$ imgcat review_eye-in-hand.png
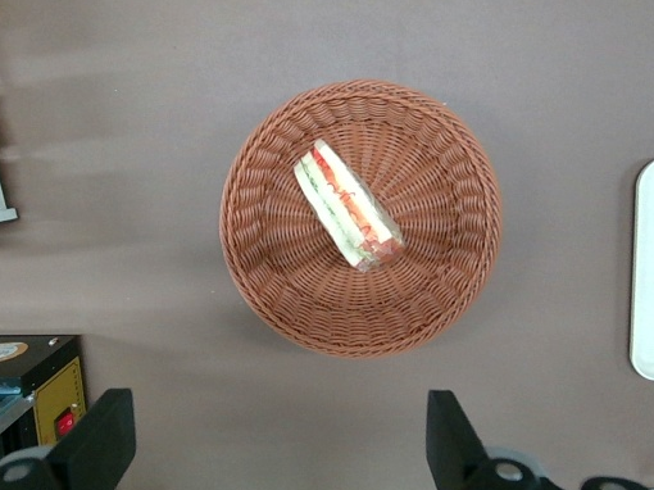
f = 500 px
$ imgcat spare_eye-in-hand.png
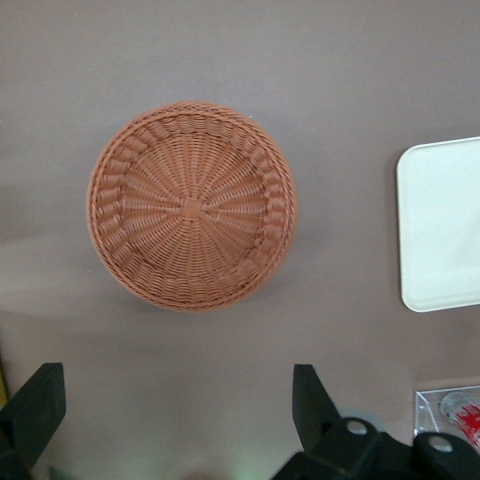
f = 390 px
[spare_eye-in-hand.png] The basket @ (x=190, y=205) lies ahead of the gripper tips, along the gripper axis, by 0.43m.
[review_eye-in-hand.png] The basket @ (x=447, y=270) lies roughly 0.42m from the fingertips.
